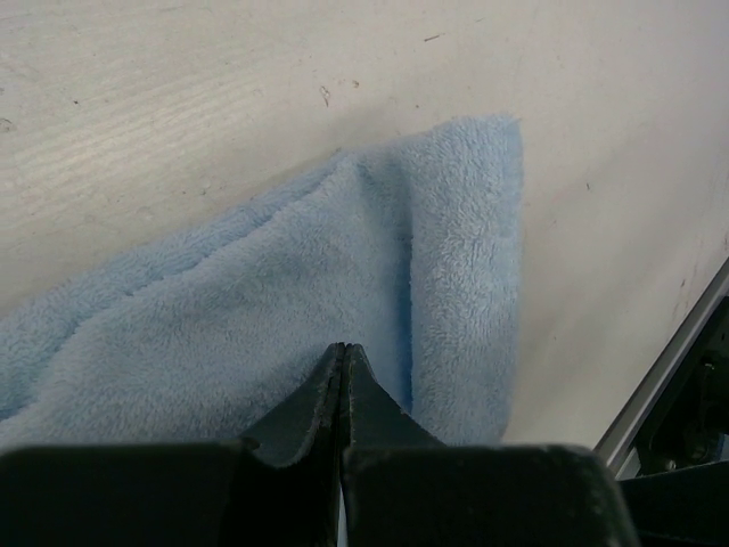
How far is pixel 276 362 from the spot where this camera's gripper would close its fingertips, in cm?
2.5

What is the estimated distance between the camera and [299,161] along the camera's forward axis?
0.524 feet

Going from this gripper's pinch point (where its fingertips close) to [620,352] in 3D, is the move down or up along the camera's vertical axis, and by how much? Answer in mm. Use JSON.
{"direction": "down", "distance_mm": 29}

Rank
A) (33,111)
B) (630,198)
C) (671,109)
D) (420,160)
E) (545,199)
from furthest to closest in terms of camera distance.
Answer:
(671,109), (630,198), (545,199), (420,160), (33,111)

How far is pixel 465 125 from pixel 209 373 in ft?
0.37

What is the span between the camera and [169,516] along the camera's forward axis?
30 millimetres

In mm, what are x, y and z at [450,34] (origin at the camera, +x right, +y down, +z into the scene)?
(35, -109, 198)

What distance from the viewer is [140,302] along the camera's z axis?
0.419 feet

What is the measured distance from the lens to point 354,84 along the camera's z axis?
0.17 meters

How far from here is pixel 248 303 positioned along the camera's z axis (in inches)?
5.70

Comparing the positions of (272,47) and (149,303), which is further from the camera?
(272,47)

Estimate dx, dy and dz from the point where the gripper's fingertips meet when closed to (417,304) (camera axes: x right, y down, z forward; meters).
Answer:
(0.024, -0.015, 0.008)

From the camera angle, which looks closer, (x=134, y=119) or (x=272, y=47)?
(x=134, y=119)

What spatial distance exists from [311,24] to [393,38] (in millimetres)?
38

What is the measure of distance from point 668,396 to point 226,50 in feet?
1.25

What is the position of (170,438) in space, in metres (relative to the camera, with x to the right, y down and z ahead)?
(-0.060, 0.048, 0.131)

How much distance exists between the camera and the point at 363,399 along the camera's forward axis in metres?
0.10

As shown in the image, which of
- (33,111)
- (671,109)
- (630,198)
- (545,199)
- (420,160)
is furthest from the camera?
(671,109)

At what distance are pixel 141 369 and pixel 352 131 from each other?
0.365 ft

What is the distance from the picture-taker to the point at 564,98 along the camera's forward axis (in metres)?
0.25

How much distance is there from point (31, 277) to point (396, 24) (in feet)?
0.52

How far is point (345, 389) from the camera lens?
0.337ft

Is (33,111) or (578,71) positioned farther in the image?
(578,71)

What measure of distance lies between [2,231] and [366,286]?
0.11 meters

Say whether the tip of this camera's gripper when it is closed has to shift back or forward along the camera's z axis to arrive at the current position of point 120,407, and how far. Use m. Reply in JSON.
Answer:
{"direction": "back", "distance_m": 0.024}

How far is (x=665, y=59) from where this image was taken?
32.2 centimetres

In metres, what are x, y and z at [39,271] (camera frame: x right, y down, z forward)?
(-0.089, -0.001, 0.118)
